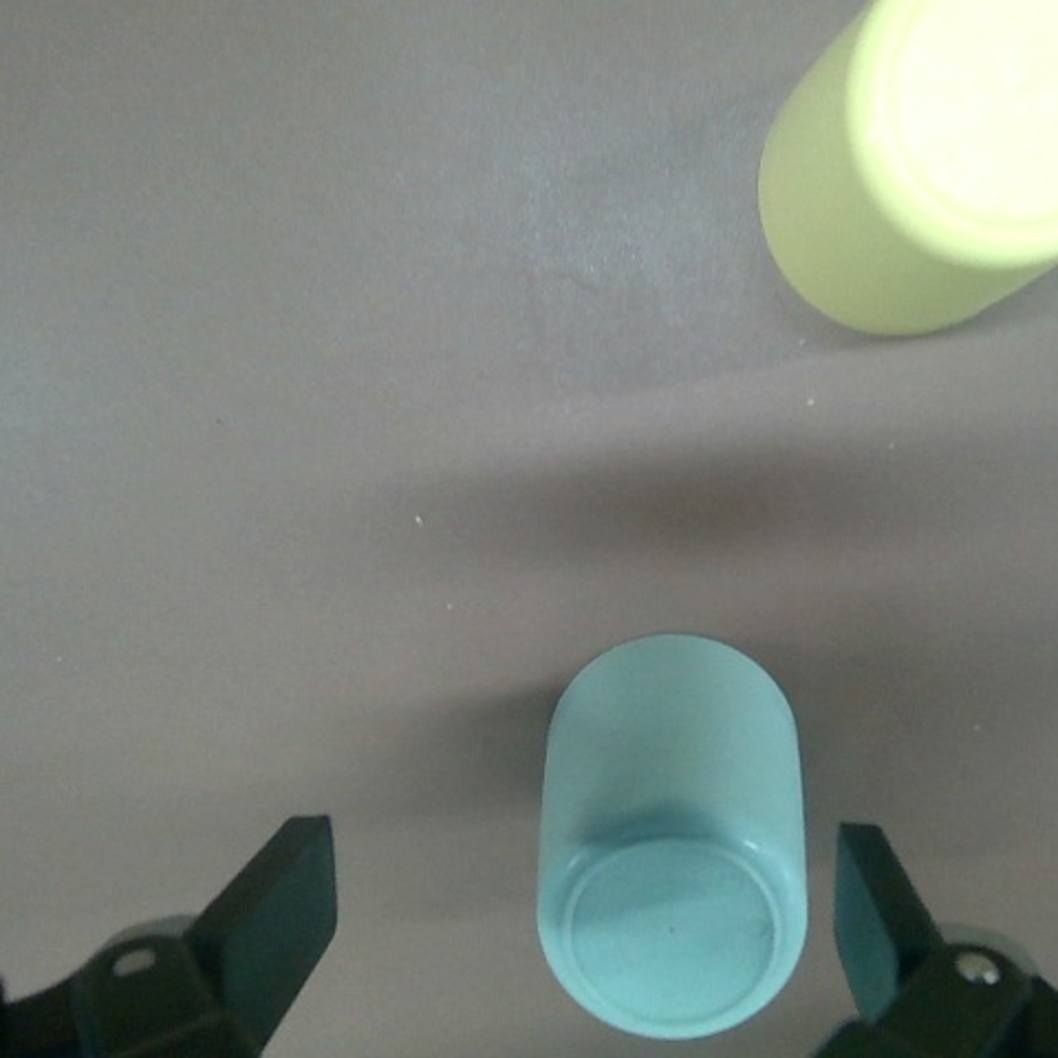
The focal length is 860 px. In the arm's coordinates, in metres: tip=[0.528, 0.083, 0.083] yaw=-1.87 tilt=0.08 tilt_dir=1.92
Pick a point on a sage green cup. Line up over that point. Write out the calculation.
Sage green cup: at (671, 860)
Spot straight below the gripper: (600, 808)
Gap right in the image ≈ 0.015 m
Gap up in the image ≈ -0.007 m
Image right, in the arm's axes = (cos(yaw), sin(yaw)) = (cos(-1.87), sin(-1.87)) = (-0.295, -0.956)
Image up, in the arm's axes = (-sin(yaw), cos(yaw)) = (0.956, -0.295)
Move = gap right × image right + gap up × image up = 0.015 × (-0.295, -0.956) + (-0.007) × (0.956, -0.295) = (-0.011, -0.012) m
Goal = tip + move = (0.528, 0.083) + (-0.011, -0.012) = (0.517, 0.071) m
Distance to move = √((-0.011)² + (-0.012)²) = 0.016 m
Lined up already (within 0.02 m)? 0.016 < 0.02, so yes
